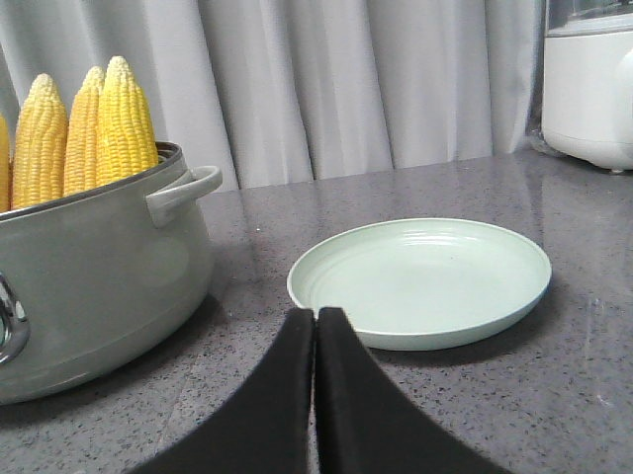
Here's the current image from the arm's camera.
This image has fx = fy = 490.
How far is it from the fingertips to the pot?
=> about 23.5cm
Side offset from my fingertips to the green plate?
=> 9.3cm right
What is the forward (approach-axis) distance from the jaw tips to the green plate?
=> about 26.1cm
